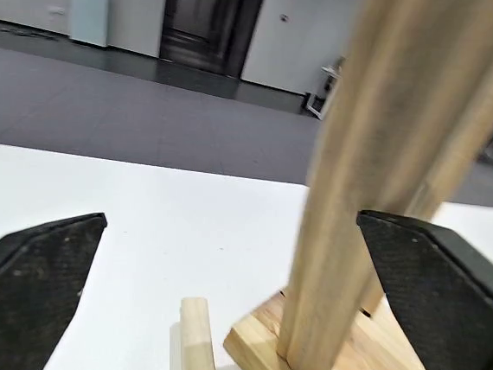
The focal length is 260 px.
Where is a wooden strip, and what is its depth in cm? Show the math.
Location: (196, 369)
Edges: (182, 355), (212, 353)
Size in the image = sqrt((212 - 182)**2 + (355 - 353)**2) = 30 px
Physical size ~ 2.0 cm
Distance = focal length * physical size / size in the image = 260 * 2.0 / 30 = 17.3 cm
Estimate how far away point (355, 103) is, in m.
0.09
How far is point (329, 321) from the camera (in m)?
0.14
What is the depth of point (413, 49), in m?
0.07
